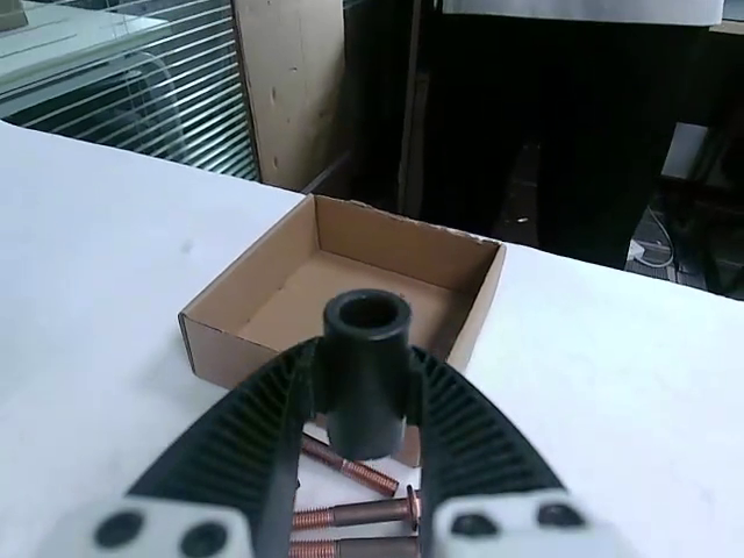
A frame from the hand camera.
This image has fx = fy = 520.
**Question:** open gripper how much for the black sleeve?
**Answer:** 2.5 centimetres

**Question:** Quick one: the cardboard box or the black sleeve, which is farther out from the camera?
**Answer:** The cardboard box

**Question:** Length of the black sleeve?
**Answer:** 4.5 centimetres

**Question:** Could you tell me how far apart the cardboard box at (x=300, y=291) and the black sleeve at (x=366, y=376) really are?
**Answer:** 27.1 centimetres

